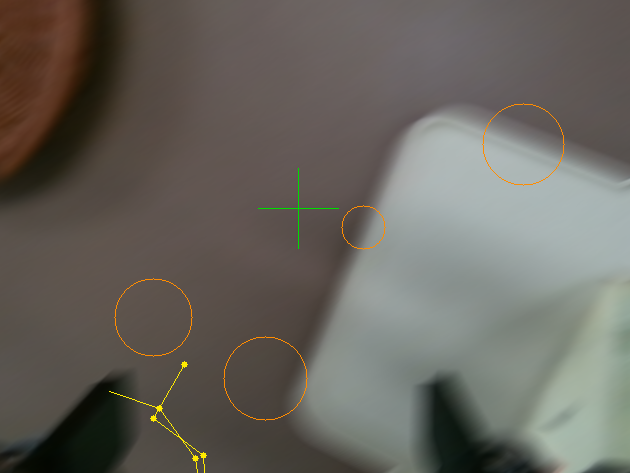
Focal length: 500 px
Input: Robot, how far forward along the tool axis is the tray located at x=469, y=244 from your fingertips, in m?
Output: 0.187
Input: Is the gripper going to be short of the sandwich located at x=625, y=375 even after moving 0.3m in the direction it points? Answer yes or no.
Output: No
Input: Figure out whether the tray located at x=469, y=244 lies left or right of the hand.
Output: right
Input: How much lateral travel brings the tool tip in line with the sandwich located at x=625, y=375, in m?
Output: 0.220 right
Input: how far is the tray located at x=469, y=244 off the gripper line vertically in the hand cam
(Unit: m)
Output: 0.008 up
